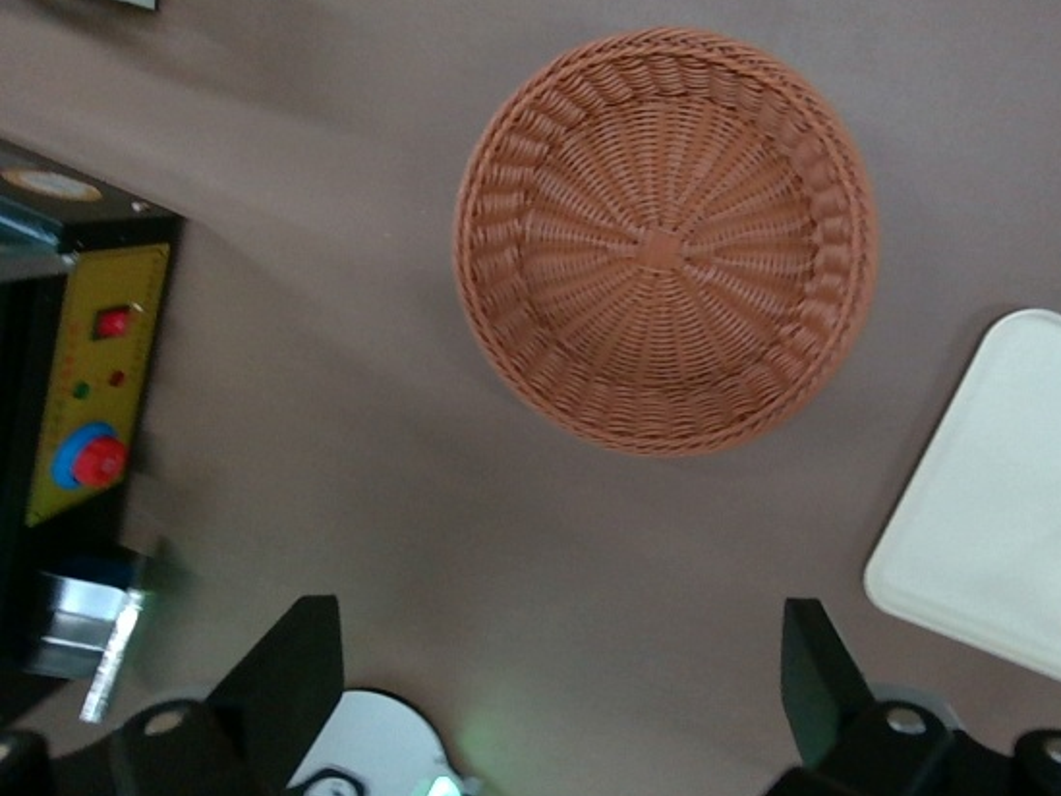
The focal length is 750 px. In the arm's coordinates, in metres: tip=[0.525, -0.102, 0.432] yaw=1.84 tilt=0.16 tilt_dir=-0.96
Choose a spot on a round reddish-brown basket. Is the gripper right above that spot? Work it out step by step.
Round reddish-brown basket: pixel (667, 221)
Where the gripper would land: (687, 317)
Offset right in the picture ≈ -0.015 m
Offset up in the picture ≈ 0.071 m
Picture right, in the arm's axes = (cos(yaw), sin(yaw)) = (cos(1.84), sin(1.84)) = (-0.266, 0.964)
Picture up, in the arm's axes = (-sin(yaw), cos(yaw)) = (-0.964, -0.266)
Move = offset right * picture right + offset up * picture up = -0.015 * (-0.266, 0.964) + 0.071 * (-0.964, -0.266) = (-0.064, -0.033) m
Goal = tip + move = (0.525, -0.102) + (-0.064, -0.033) = (0.461, -0.135) m
Distance to move = sqrt((-0.064)^2 + (-0.033)^2) = 0.072 m
Lined up (within 0.02 m)? 0.072 >= 0.02, so no
